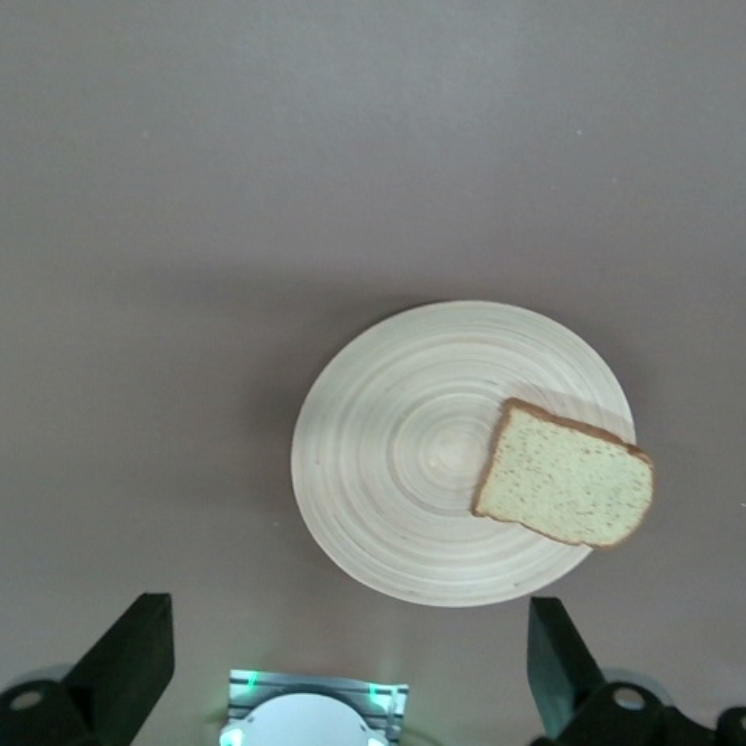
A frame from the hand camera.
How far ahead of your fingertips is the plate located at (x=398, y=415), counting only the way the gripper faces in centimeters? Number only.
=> 37.2
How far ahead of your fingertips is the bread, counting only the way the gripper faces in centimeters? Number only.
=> 35.6
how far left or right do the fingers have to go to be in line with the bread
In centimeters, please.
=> 15.8 right
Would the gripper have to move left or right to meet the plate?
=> right
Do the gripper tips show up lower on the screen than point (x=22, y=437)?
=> yes
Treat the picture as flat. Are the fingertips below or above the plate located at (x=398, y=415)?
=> below
